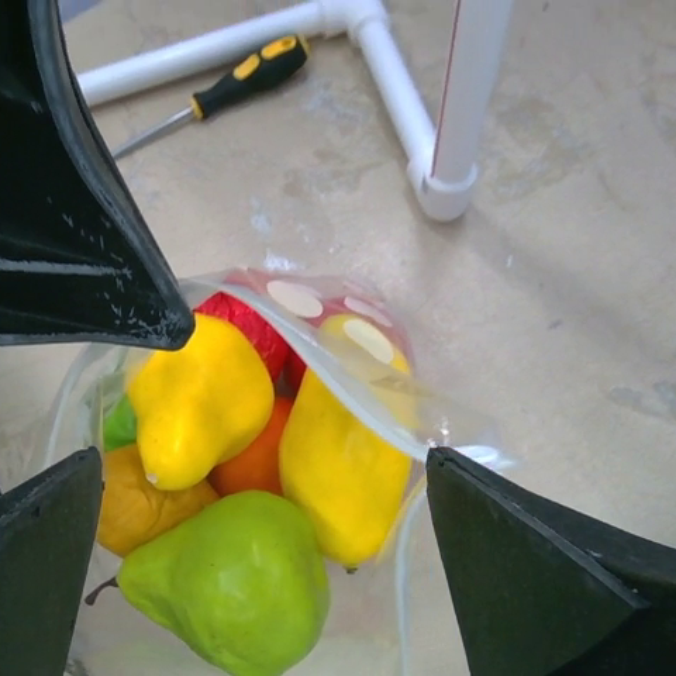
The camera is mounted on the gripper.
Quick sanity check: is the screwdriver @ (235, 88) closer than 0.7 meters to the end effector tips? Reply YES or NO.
YES
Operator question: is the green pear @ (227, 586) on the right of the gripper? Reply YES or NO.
NO
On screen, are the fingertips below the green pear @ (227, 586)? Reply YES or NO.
NO
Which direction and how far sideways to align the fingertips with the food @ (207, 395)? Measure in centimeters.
Left 2.7 centimeters
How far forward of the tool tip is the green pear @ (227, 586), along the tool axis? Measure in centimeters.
1.2 centimeters
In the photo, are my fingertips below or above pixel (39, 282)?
Below
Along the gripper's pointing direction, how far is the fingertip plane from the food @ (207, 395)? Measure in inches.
3.5 inches
